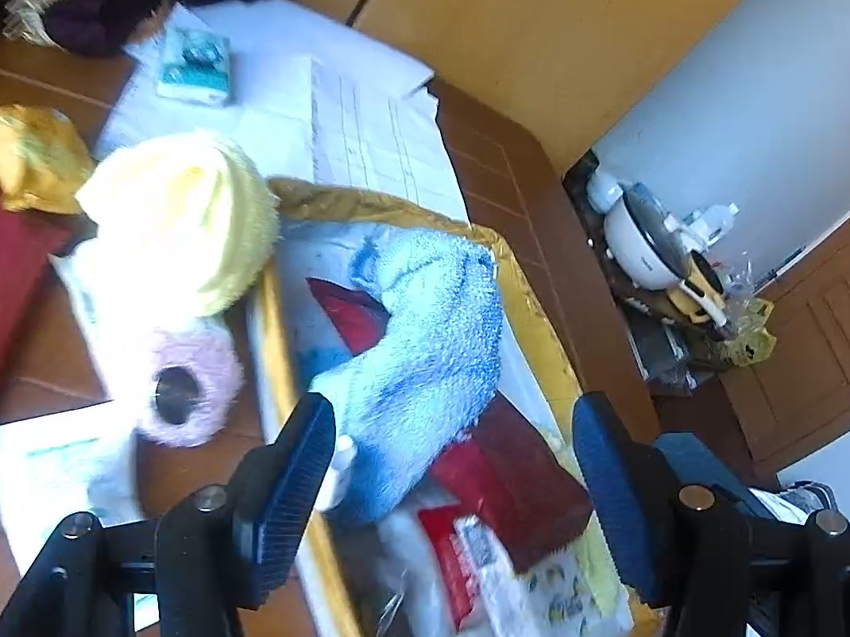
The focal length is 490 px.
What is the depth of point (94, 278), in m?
0.181
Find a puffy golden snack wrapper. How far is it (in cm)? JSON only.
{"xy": [38, 157], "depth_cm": 15.8}
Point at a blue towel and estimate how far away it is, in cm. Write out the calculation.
Position in the image: (404, 398)
Opposite edges: (347, 362), (484, 408)
Apparent size = √((484 - 347)² + (408 - 362)²) = 145 px
Real size ≈ 5.8 cm
Depth = focal length × real size / apparent size = 490 × 5.8 / 145 = 19.6 cm
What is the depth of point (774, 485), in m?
2.184
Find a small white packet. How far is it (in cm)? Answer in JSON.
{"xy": [56, 466], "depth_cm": 12.2}
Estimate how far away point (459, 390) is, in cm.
19.0
